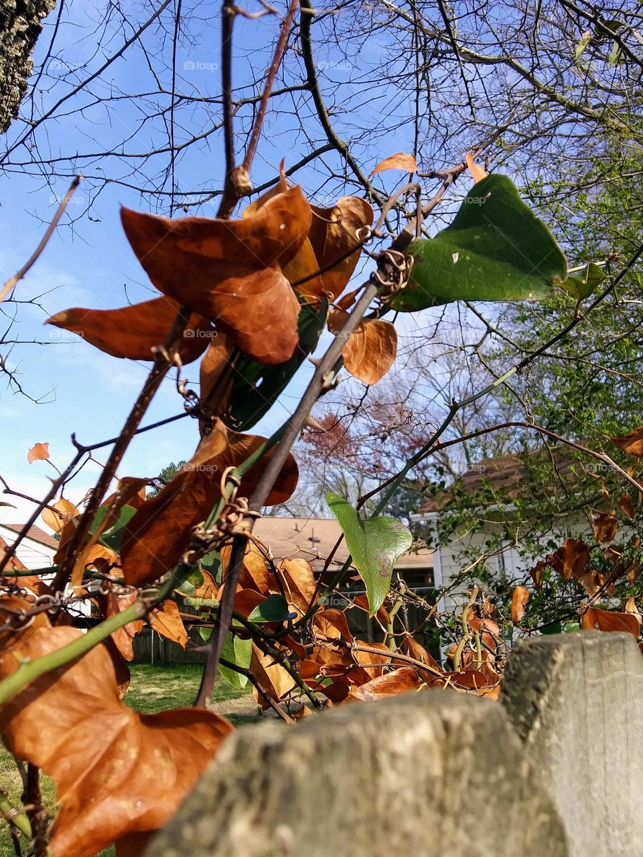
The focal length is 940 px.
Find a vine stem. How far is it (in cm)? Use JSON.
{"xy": [270, 481], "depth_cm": 42.5}
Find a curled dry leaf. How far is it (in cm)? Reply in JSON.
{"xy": [230, 269], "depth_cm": 40.4}
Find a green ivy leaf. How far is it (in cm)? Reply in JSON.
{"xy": [484, 254], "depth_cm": 45.4}
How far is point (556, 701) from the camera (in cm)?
37.5
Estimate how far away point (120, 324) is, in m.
0.445
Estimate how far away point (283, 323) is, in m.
0.427
